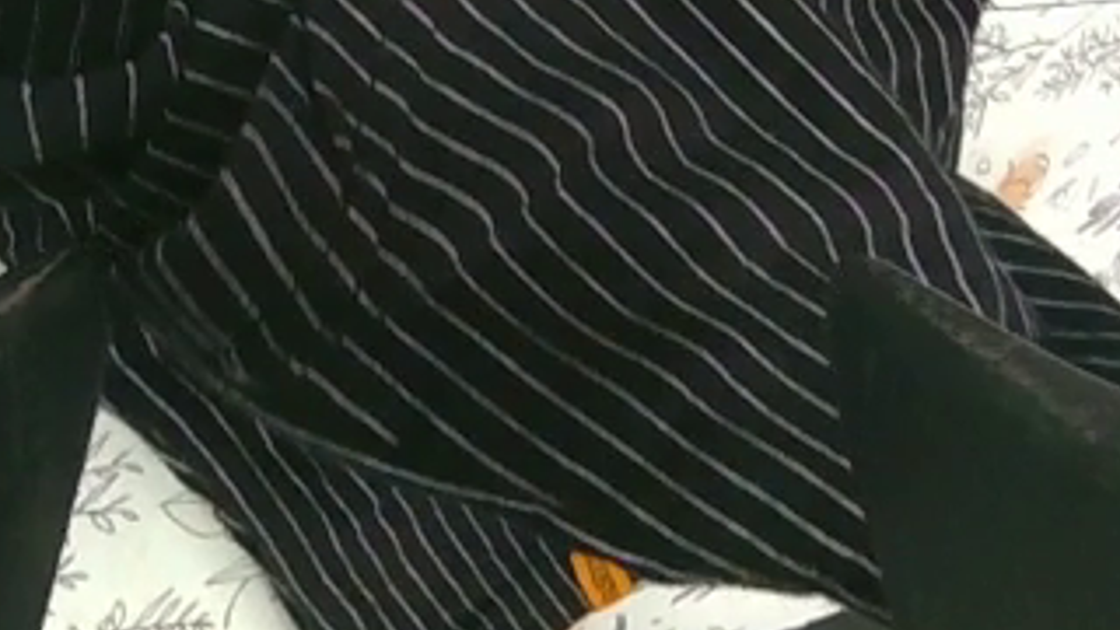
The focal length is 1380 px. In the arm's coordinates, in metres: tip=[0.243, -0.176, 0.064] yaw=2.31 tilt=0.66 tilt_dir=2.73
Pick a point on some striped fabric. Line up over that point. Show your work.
Striped fabric: at (477, 110)
Going straight down, the gripper lands at: (412, 236)
Offset right in the image ≈ 0.012 m
Offset up in the image ≈ 0.011 m
Image right, in the arm's axes = (cos(yaw), sin(yaw)) = (cos(2.31), sin(2.31)) = (-0.674, 0.739)
Image up, in the arm's axes = (-sin(yaw), cos(yaw)) = (-0.739, -0.674)
Move = offset right × image right + offset up × image up = 0.012 × (-0.674, 0.739) + 0.011 × (-0.739, -0.674) = (-0.016, 0.001) m
New position = tip + move = (0.243, -0.176) + (-0.016, 0.001) = (0.227, -0.175) m
Length of the move = √((-0.016)² + 0.001²) = 0.016 m
Lined up before moving (within 0.02 m)? 0.016 < 0.02, so yes
